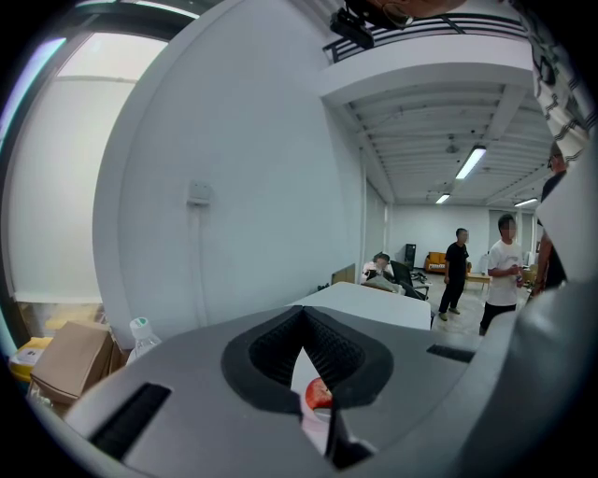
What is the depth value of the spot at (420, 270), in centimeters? 434cm
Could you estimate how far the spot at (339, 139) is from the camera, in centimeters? 126cm
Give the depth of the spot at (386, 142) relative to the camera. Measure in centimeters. 180cm
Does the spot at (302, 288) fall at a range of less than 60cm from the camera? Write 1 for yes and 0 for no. 0
